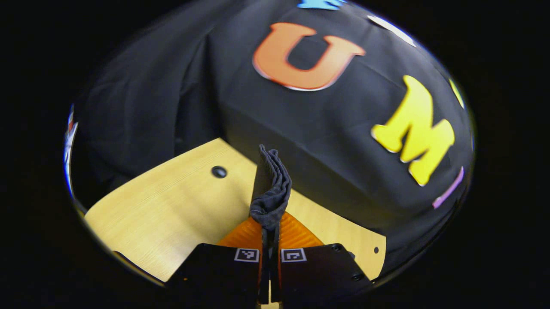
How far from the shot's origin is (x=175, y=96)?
38.7 cm

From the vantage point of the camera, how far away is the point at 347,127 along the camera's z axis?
27.1 centimetres

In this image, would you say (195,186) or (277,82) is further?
(195,186)

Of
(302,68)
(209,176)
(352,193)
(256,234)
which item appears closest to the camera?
(256,234)

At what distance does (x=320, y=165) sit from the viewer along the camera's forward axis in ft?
1.094

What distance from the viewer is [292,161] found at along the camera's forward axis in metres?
0.361

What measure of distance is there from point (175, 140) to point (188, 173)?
0.299m

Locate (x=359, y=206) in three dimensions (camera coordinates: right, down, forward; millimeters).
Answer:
(266, 173, 340)

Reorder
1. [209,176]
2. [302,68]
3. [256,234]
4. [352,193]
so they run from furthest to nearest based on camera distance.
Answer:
[209,176], [352,193], [302,68], [256,234]

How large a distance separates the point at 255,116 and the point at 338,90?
0.714 ft

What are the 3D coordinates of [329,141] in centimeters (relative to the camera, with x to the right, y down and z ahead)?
(13.1, -4.0, 30.1)

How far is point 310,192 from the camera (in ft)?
1.279

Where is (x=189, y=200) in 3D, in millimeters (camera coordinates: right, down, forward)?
(-251, 147, 337)

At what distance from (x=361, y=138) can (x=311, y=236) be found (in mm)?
275

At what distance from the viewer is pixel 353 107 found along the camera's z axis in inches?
9.78

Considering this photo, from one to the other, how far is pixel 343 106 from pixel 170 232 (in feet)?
1.822

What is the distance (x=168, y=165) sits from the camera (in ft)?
1.257

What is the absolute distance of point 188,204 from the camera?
0.324 m

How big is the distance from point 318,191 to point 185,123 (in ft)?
1.928

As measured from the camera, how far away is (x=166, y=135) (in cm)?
47.7

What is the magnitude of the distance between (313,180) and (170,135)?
2.057 ft
